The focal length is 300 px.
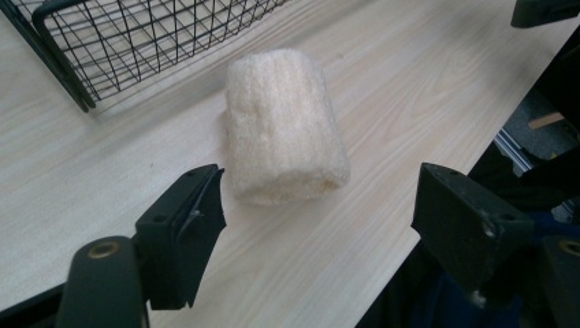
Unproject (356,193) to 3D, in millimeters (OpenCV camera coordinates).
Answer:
(49, 22, 221)

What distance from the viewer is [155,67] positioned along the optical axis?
201mm

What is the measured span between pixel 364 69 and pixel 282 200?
147 mm

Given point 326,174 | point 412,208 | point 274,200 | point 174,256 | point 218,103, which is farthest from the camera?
point 412,208

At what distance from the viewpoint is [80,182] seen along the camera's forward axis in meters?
0.17

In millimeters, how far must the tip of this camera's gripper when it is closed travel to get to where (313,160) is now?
32

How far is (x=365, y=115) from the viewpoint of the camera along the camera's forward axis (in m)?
0.24

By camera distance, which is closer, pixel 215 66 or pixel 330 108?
pixel 330 108

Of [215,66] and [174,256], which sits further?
[215,66]

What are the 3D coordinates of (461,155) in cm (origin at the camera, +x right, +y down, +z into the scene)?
(15.4, -0.8, 26.5)

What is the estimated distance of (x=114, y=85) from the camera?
186mm

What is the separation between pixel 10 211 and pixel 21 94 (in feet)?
0.22

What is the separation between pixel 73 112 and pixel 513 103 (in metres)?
0.39

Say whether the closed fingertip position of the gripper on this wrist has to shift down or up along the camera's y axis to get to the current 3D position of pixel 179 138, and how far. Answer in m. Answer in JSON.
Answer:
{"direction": "up", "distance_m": 0.024}

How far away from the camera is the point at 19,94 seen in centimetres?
17.1

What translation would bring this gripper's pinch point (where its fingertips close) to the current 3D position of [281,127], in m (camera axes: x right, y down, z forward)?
(-0.014, -0.025, 0.034)

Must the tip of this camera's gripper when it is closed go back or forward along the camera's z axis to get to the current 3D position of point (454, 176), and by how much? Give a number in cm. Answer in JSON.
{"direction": "back", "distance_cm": 2.6}

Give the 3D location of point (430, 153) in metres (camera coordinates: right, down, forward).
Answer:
(0.120, -0.009, 0.254)

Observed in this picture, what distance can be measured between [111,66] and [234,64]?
0.08 m

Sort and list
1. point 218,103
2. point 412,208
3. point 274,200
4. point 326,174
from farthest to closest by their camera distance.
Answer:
point 412,208 → point 218,103 → point 274,200 → point 326,174

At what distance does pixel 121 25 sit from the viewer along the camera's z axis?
201 mm

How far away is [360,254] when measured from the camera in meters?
0.21

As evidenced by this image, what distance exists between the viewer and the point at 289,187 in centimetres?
15.9

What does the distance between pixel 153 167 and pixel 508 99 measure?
1.135 ft

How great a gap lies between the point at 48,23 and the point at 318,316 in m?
0.25

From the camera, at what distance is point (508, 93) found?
313 millimetres
